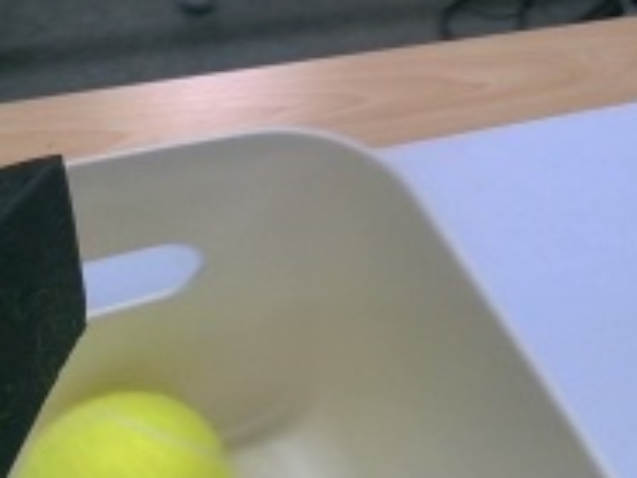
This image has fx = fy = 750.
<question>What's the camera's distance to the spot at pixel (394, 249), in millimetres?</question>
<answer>About 197 mm.</answer>
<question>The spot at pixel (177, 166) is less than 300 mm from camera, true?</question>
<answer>Yes.</answer>
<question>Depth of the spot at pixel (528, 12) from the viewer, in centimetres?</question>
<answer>About 171.9 cm.</answer>
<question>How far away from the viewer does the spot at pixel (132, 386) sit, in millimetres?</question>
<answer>About 250 mm.</answer>
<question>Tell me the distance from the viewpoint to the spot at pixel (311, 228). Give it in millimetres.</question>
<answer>About 216 mm.</answer>
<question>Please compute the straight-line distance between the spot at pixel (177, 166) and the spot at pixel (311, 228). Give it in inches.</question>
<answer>About 1.7 in.</answer>
